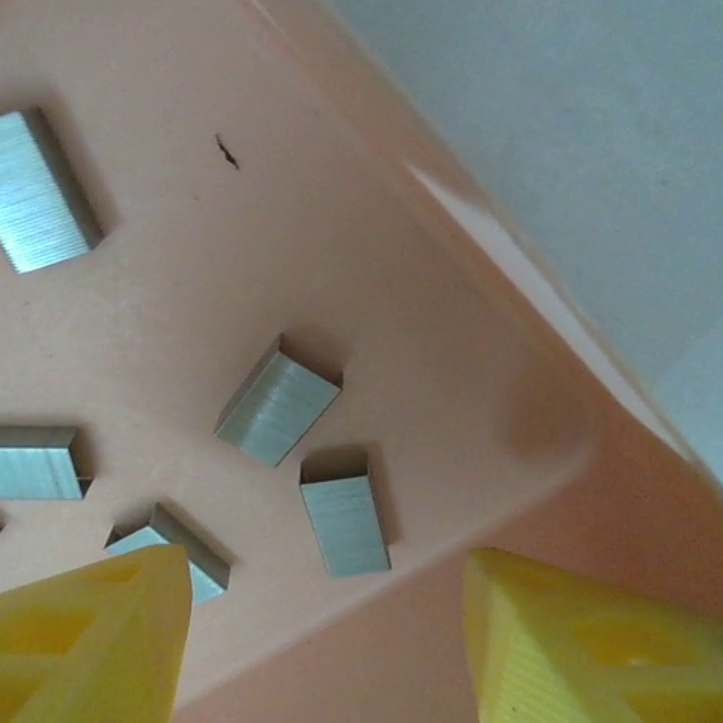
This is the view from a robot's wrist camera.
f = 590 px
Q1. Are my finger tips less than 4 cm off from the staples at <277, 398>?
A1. yes

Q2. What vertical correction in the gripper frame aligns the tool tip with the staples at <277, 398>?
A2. up by 2.5 cm

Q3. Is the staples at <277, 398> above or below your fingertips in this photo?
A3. above

